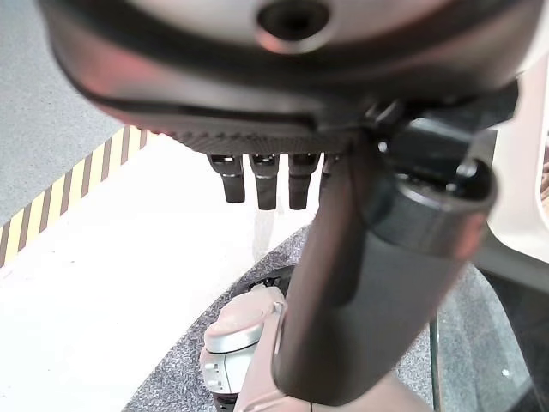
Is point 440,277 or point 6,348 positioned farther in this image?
point 6,348

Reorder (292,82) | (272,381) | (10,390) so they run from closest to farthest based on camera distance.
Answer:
1. (292,82)
2. (272,381)
3. (10,390)

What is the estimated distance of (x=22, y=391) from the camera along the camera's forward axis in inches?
22.44

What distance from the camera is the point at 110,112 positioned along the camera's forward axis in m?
0.06

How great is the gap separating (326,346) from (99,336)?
2.398 feet

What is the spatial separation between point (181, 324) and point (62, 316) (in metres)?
0.28

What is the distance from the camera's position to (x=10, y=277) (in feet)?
2.05

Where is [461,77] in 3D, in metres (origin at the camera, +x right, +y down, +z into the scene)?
(0.030, -0.025, 0.046)

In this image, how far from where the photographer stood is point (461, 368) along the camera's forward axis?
0.61 metres

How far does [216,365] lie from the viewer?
25.3 centimetres

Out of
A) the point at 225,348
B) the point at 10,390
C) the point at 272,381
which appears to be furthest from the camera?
the point at 10,390

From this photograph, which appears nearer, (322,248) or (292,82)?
(292,82)

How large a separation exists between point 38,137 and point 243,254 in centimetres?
73.5

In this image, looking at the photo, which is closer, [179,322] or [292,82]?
[292,82]

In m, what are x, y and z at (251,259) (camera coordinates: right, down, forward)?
(-0.093, 0.105, 0.661)

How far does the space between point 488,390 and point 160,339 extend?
2.529 ft

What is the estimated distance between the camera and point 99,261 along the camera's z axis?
0.65 meters

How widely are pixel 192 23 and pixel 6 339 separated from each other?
90.1 centimetres

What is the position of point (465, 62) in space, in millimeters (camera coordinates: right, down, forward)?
(29, -26, 43)

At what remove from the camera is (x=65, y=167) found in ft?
2.52

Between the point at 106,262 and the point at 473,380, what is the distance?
3.009ft

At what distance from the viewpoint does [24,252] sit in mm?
643

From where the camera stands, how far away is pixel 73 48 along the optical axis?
2.01 inches
